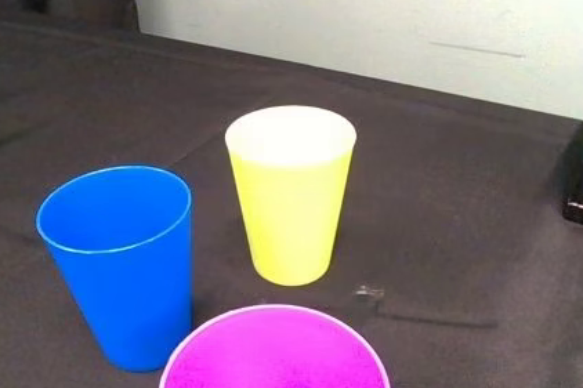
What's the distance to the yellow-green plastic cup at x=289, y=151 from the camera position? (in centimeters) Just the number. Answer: 29.8
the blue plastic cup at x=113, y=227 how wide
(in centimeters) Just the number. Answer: 5.4
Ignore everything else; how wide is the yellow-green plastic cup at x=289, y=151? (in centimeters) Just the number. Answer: 5.5
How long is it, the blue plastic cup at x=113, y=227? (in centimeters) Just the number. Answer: 9.2
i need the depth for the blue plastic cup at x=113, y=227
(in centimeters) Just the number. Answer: 26.3
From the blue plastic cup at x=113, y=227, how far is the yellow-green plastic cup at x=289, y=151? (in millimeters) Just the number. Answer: 103
